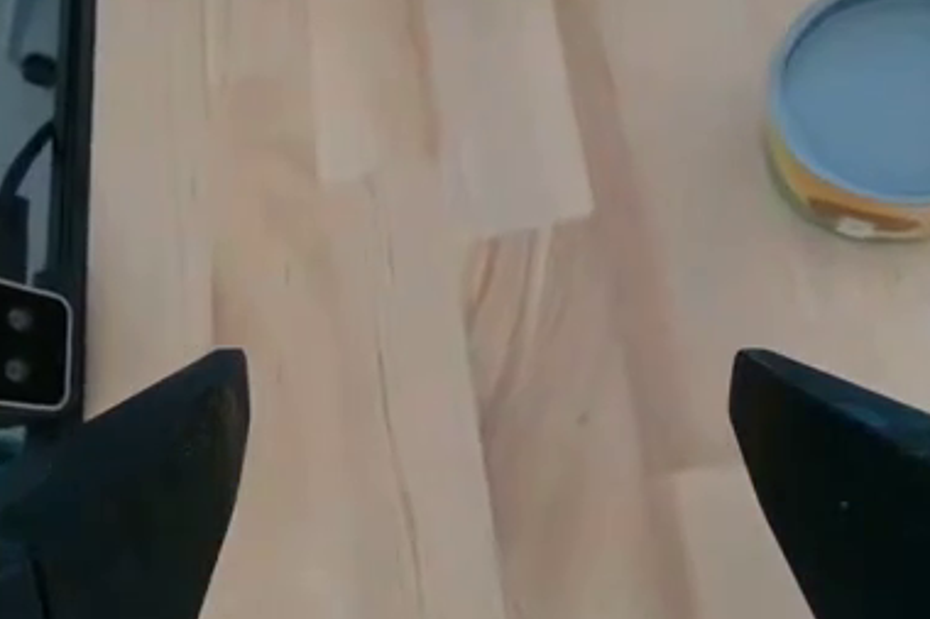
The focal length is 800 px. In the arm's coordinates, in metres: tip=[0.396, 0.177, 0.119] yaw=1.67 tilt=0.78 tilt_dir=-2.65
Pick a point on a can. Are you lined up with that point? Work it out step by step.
Can: at (918, 79)
Spot straight below the gripper: (626, 455)
Error right in the image ≈ 0.084 m
Error up in the image ≈ 0.087 m
Image right, in the arm's axes = (cos(yaw), sin(yaw)) = (cos(1.67), sin(1.67)) = (-0.099, 0.995)
Image up, in the arm's axes = (-sin(yaw), cos(yaw)) = (-0.995, -0.099)
Move = error right * image right + error up * image up = 0.084 * (-0.099, 0.995) + 0.087 * (-0.995, -0.099) = (-0.095, 0.075) m
New position = tip + move = (0.396, 0.177) + (-0.095, 0.075) = (0.301, 0.252) m
Distance to move = sqrt((-0.095)^2 + 0.075^2) = 0.121 m
Lined up (within 0.02 m)? 0.121 >= 0.02, so no
